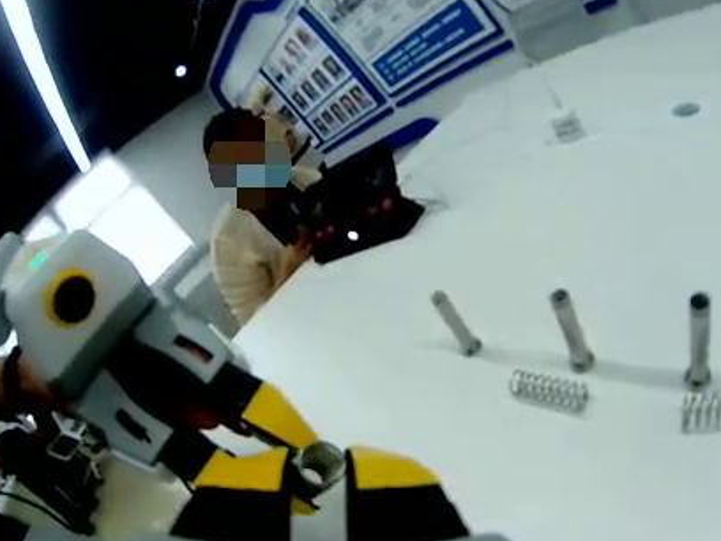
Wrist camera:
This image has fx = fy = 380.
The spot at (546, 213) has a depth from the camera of 34 cm.
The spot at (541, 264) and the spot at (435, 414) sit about 15 cm from each other.
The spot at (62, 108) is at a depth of 196 cm.
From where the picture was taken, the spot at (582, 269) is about 25 cm away.
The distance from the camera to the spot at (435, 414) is 25 cm.
